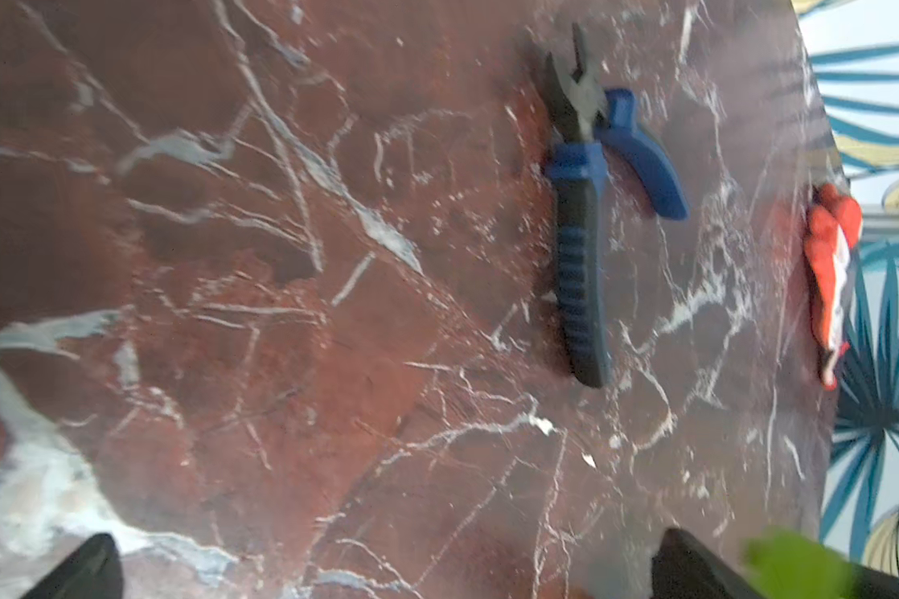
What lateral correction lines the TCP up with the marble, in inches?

2.7 inches left

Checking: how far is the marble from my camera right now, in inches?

approx. 4.9 inches

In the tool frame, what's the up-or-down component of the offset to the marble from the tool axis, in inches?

1.5 inches up

